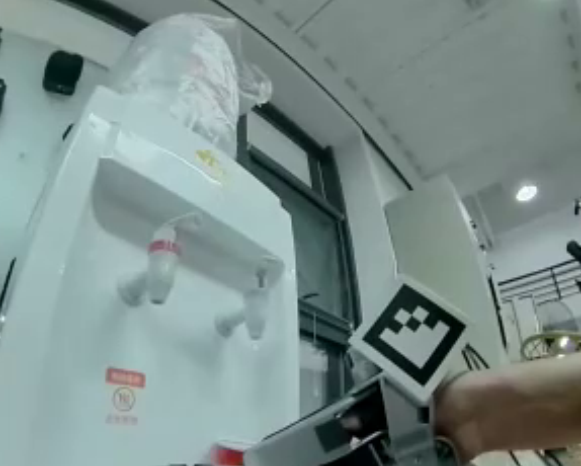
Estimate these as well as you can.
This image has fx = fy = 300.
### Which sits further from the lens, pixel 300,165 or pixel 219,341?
pixel 300,165

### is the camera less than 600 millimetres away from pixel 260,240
Yes

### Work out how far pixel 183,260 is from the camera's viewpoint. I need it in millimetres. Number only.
286

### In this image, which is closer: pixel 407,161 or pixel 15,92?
pixel 15,92

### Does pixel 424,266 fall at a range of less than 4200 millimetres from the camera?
Yes

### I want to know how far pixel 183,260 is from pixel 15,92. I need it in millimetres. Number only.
1182

